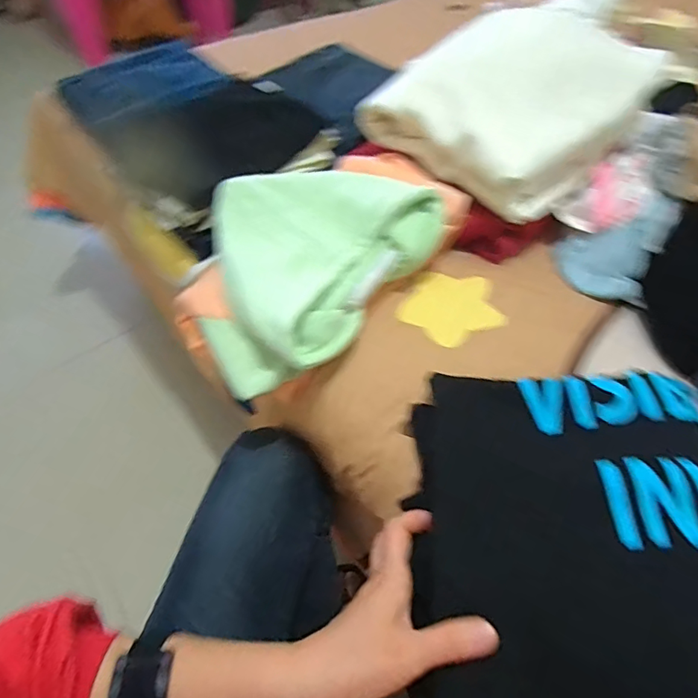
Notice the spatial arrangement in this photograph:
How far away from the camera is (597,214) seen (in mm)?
562

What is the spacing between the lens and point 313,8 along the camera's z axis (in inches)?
74.30

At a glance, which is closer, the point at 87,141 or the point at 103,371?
the point at 87,141

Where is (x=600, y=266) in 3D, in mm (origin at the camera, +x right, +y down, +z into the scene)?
(291, -97, 562)

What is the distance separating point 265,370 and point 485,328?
0.823 ft

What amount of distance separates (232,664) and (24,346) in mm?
1274

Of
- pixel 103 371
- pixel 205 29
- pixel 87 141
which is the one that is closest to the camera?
pixel 87 141

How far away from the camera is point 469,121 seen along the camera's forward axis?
54.8 cm

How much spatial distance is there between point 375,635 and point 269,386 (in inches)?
9.46

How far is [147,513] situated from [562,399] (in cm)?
111.5

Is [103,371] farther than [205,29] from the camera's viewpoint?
No

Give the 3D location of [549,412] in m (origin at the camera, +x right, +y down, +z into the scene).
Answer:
(0.168, 0.052, 0.413)

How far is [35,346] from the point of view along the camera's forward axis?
4.299ft

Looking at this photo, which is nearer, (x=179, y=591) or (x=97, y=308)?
(x=179, y=591)

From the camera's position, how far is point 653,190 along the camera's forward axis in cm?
55.4

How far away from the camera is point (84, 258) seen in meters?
1.26

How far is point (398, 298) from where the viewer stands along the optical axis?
1.832 feet

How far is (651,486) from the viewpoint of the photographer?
1.160ft

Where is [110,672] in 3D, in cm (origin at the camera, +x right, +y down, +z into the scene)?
(-15.3, 20.6, 31.8)

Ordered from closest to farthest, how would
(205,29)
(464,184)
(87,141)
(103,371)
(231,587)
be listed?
(231,587), (464,184), (87,141), (103,371), (205,29)

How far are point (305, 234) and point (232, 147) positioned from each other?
31.8 centimetres

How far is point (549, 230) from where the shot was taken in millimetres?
595

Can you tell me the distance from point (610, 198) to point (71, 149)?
0.87 metres
